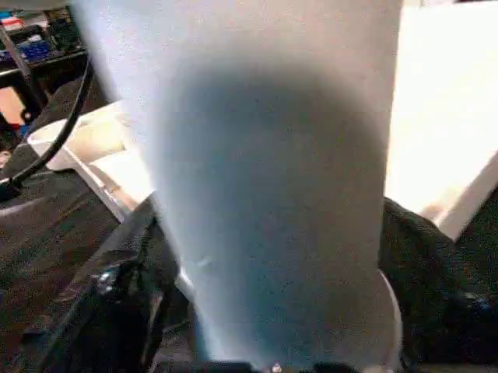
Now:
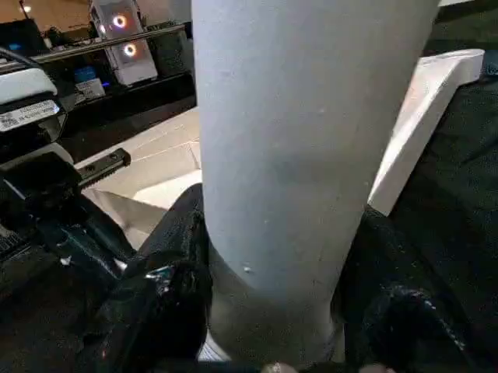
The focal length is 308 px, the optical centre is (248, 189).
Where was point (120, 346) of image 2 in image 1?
on the gripper
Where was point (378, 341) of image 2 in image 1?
on the gripper
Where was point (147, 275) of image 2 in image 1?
on the gripper
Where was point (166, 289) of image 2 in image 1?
on the gripper
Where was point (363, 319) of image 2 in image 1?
on the gripper
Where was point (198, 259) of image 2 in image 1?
on the gripper
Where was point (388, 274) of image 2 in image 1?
on the gripper
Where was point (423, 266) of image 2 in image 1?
on the gripper
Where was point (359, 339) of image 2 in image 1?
on the gripper
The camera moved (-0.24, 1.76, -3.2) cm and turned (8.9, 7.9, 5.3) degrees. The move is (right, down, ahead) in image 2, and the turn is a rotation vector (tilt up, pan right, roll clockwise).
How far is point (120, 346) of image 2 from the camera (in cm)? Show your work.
Same point in image 1: it moves with the camera, so can't triangulate
Depth ~ 4.9 cm
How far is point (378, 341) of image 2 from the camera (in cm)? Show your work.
Same point in image 1: it moves with the camera, so can't triangulate
Depth ~ 6.3 cm
